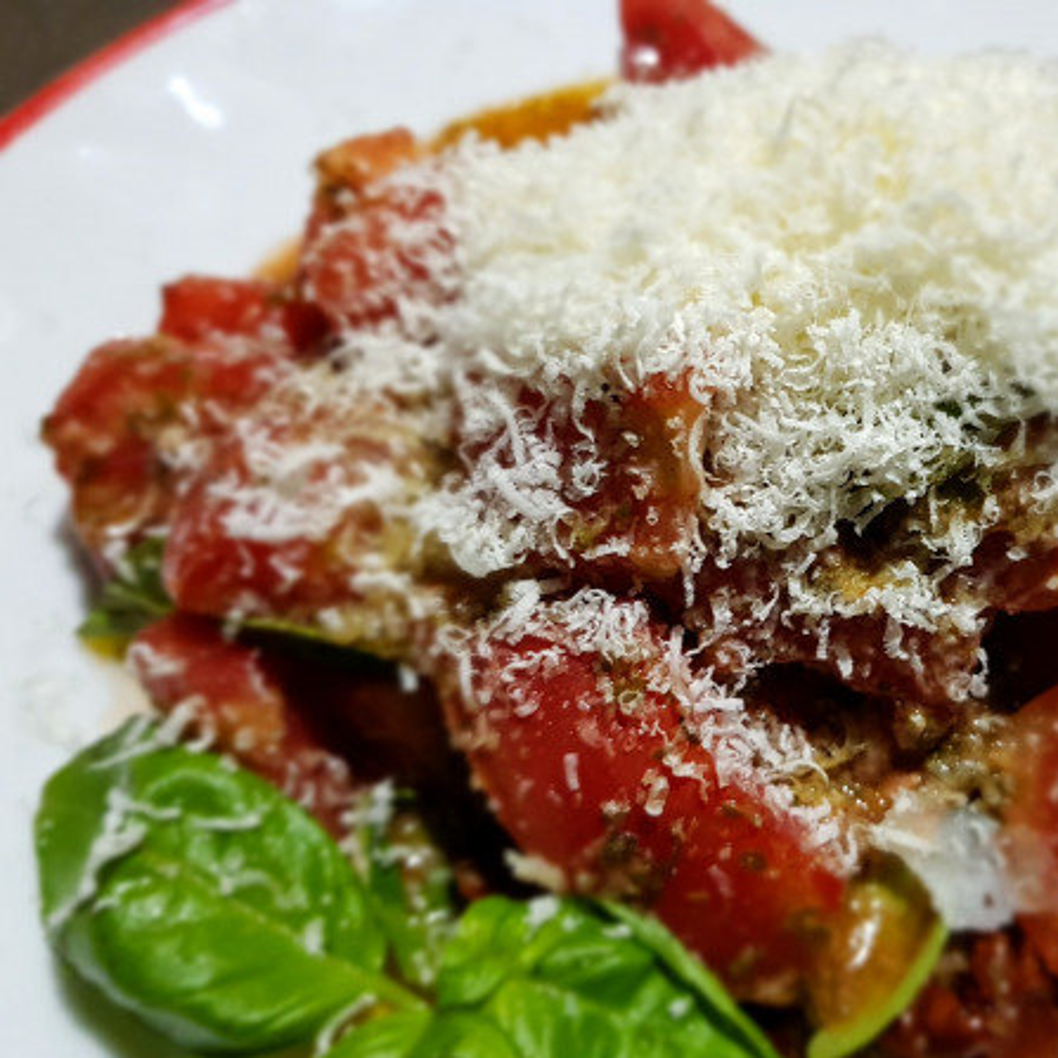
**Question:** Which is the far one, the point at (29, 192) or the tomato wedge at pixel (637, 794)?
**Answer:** The point at (29, 192)

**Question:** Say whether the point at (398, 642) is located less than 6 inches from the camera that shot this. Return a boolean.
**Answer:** False

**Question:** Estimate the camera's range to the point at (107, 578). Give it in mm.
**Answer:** Approximately 228 millimetres

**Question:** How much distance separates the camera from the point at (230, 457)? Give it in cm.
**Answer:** Approximately 21.7 centimetres

